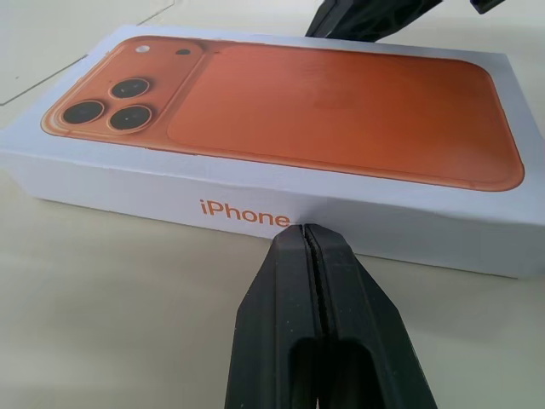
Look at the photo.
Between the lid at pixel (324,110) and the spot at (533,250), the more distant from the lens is the lid at pixel (324,110).
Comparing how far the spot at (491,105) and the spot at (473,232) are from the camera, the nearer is the spot at (473,232).
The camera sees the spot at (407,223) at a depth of 91 mm.
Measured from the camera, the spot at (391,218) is 90 mm away.
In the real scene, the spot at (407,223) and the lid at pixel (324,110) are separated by 47 mm, point to point.
